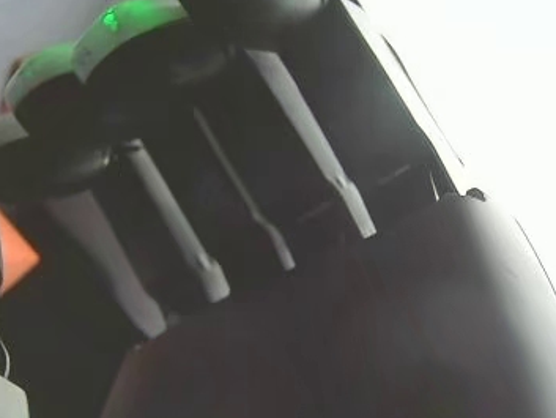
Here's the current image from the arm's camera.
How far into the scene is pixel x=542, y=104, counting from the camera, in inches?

14.4 inches.

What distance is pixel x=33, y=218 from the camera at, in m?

0.639 meters.

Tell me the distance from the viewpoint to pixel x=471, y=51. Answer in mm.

359 millimeters.

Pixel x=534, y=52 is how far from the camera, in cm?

34.7 centimeters.

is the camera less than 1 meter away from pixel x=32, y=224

Yep.

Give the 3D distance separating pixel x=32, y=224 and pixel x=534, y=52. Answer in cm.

56.7 centimeters.

